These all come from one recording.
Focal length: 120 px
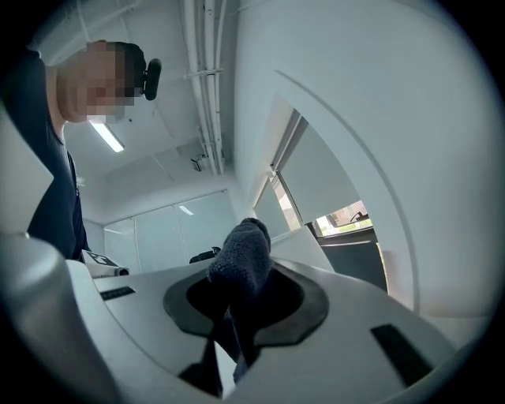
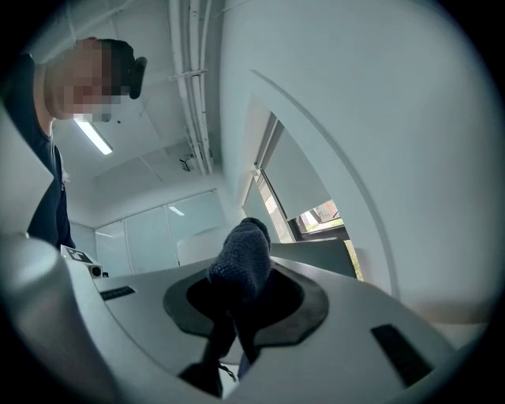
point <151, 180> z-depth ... 100.7 inches
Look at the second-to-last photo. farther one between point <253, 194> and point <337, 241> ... point <253, 194>
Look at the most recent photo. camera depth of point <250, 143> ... 37.0 inches
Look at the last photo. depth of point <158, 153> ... 107.1 inches
